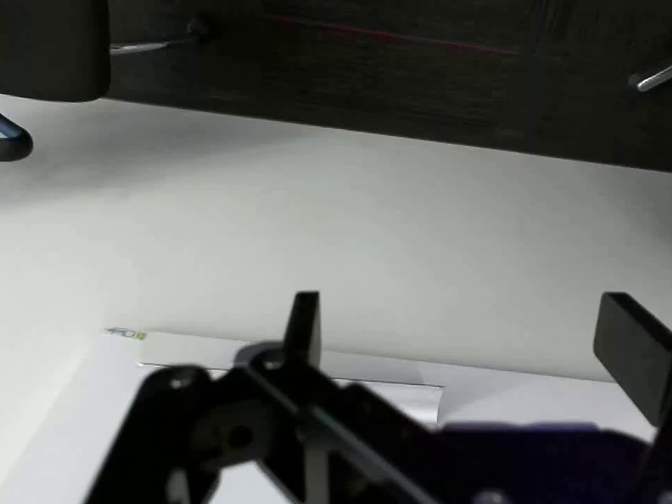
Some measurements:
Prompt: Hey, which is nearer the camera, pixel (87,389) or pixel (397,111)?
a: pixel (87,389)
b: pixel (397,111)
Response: a

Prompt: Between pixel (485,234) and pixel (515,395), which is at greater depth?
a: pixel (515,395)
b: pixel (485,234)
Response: b

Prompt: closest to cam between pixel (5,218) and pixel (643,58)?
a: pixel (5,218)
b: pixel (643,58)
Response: a

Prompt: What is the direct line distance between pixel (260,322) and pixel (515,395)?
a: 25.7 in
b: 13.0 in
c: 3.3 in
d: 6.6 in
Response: b

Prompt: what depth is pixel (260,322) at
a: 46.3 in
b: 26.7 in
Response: b

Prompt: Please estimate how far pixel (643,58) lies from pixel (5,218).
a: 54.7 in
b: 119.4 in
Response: a

